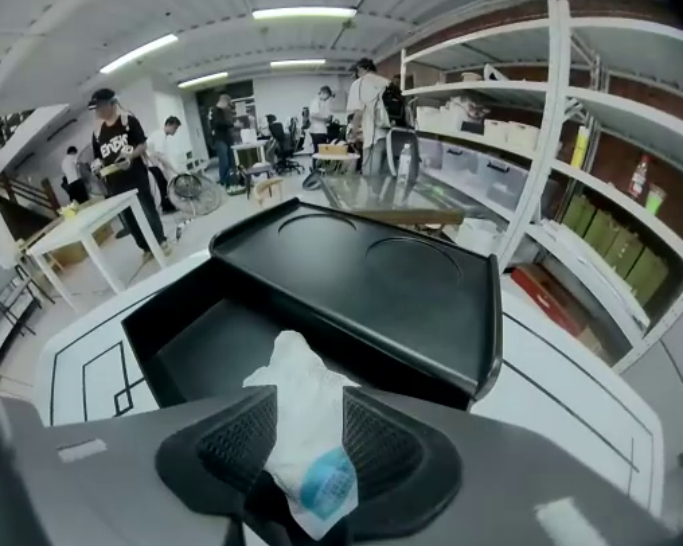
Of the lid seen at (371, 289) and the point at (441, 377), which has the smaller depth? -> The point at (441, 377).
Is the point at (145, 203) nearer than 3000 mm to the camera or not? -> Yep.
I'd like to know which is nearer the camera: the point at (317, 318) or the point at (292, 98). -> The point at (317, 318).
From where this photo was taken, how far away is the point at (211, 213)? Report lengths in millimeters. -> 2383 mm.
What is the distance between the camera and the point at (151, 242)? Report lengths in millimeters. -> 1144 mm.
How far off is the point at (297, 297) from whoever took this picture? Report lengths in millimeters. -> 139 mm.
